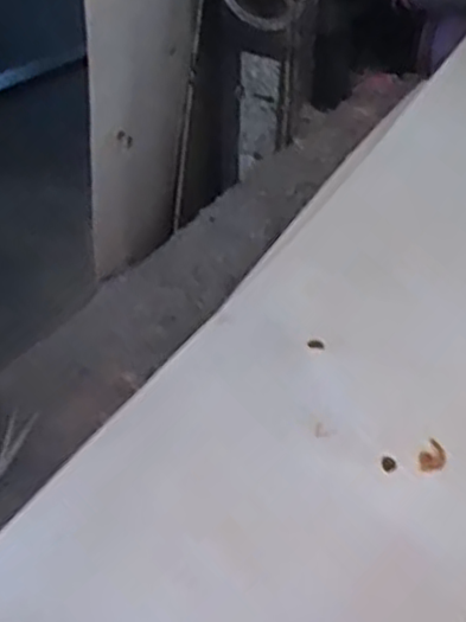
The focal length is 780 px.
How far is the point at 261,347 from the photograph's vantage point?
0.736 m

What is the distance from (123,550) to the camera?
582 mm

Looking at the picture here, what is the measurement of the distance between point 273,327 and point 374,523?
219 mm

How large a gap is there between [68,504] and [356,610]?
22.0 centimetres

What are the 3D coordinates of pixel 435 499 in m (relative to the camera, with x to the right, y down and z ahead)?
(0.162, 0.149, 0.630)

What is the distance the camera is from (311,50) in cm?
128.0

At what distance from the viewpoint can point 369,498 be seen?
2.065 ft

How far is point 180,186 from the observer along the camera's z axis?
154.9cm

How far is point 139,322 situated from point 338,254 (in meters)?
0.239

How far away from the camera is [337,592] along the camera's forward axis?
569 millimetres

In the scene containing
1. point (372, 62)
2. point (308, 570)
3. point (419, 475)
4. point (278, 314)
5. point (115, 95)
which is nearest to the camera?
point (308, 570)

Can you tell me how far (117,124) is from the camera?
1.284 m

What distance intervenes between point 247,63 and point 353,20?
25.4cm

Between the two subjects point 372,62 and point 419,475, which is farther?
point 372,62

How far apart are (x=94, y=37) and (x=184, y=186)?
0.489 m

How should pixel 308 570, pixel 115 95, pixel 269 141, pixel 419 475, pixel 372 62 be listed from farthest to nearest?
pixel 372 62, pixel 269 141, pixel 115 95, pixel 419 475, pixel 308 570

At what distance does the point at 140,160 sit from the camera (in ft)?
4.613

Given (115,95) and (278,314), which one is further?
(115,95)

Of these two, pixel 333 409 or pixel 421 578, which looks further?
pixel 333 409

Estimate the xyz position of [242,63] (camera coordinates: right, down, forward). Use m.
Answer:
(0.016, -0.430, 1.313)

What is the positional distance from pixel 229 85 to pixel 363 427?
923 millimetres

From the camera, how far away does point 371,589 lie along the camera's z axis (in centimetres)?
57.4

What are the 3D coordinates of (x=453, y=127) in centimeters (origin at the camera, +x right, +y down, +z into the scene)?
(29.4, -24.4, 100.4)
